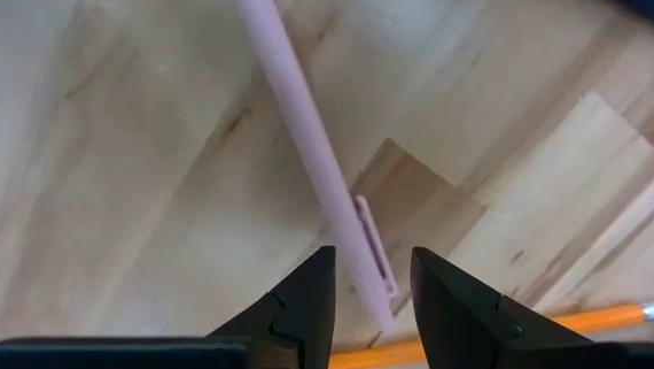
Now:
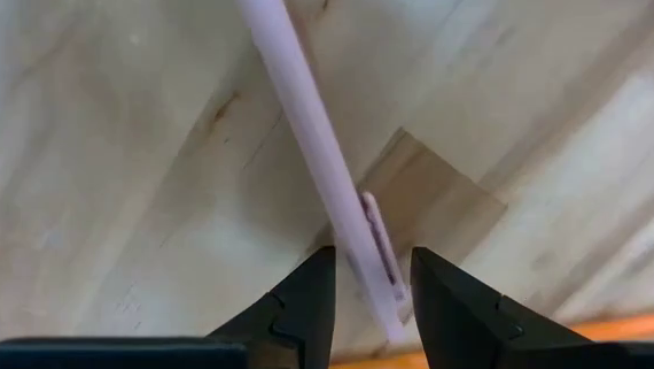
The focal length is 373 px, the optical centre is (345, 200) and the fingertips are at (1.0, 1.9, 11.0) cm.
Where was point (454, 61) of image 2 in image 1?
[433, 81]
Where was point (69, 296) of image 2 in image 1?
[91, 290]
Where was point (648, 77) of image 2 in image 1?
[599, 95]
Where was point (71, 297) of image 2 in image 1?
[93, 291]
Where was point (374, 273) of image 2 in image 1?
[366, 268]
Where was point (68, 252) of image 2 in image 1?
[92, 252]
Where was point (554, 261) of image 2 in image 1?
[531, 257]
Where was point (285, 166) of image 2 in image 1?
[287, 172]
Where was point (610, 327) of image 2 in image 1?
[584, 319]
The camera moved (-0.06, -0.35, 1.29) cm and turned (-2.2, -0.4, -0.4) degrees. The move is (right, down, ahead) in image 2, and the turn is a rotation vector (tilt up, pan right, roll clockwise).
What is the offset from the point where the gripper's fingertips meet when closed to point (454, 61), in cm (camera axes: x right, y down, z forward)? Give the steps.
In image 1: (433, 81)
Lens distortion: small
With the camera's turn undone = (433, 81) rotated by (2.2, 0.4, 0.4) degrees = (438, 65)
Parallax in x = 438 - 454 = -16 px
Pixels from centre = 438 - 345 = 93 px
Depth = (focal length * move right - pixels from centre * move ahead) / parallax = (373 * (-0.06) - 93 * 1.29) / (-16) = (-22.38 - 119.97) / (-16) = -142.35 / (-16) = 8.9 cm
Right of the camera = (x - centre x) * depth / focal length = (454 - 345) * 8.9 / 373 = 2.6 cm
Down from the camera = (y - centre y) * depth / focal length = (61 - 200) * 8.9 / 373 = -3.3 cm
Offset = (right, down, depth) - fingertips = (2.6, -3.3, 8.9) - (1.0, 1.9, 11.0) = (1.6, -5.2, -2.1) cm
Between the fingers? no
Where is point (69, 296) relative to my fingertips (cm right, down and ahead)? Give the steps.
In image 1: (91, 290)
Lens distortion: small
With the camera's turn undone = (91, 290) rotated by (2.2, 0.4, 0.4) degrees = (96, 273)
Parallax in x = 96 - 69 = 27 px
Pixels from centre = 96 - 345 = -249 px
Depth = (focal length * move right - pixels from centre * move ahead) / parallax = (373 * (-0.06) - (-249) * 1.29) / 27 = (-22.38 - (-321.21)) / 27 = 298.83 / 27 = 11.1 cm
Right of the camera = (x - centre x) * depth / focal length = (69 - 345) * 11.1 / 373 = -8.2 cm
Down from the camera = (y - centre y) * depth / focal length = (296 - 200) * 11.1 / 373 = 2.9 cm
Offset = (right, down, depth) - fingertips = (-8.2, 2.9, 11.1) - (1.0, 1.9, 11.0) = (-9.2, 1.0, 0.1) cm
Between the fingers? no
